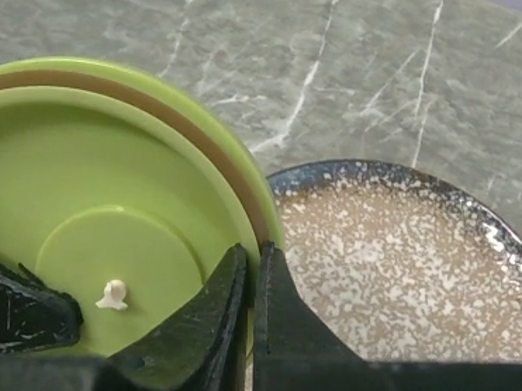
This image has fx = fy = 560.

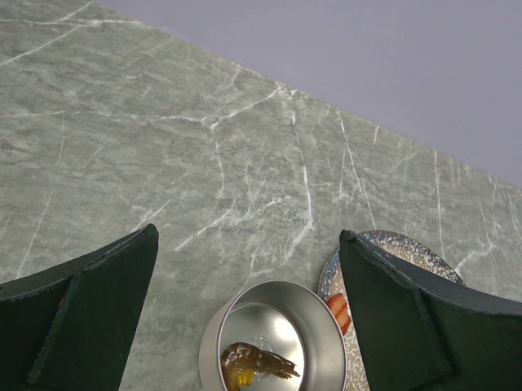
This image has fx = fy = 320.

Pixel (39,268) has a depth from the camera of 265 mm.
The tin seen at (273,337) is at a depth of 309 mm.
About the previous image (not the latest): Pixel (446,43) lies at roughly 527 mm from the camera.
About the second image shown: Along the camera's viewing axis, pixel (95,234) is 297 mm out.
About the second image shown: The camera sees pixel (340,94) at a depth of 565 mm.
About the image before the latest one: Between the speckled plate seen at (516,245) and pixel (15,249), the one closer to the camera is pixel (15,249).
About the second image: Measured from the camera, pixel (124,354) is 116 mm away.
